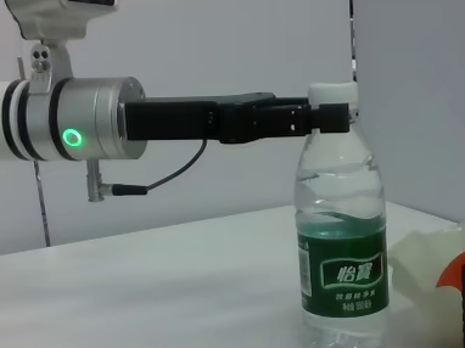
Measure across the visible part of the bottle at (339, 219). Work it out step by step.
Physical size ≈ 5.7 cm
Opposite edges: (296, 222), (385, 217)
Apparent size = √((385 - 296)² + (222 - 217)²) = 89 px
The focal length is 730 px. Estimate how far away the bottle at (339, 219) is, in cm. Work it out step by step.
Depth = focal length × physical size / apparent size = 730 × 5.7 / 89 = 46.8 cm
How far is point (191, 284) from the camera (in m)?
0.67
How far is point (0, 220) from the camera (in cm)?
84.0
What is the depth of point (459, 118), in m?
0.78
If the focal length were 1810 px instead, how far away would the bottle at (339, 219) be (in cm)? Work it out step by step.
Depth = focal length × physical size / apparent size = 1810 × 5.7 / 89 = 115.9 cm
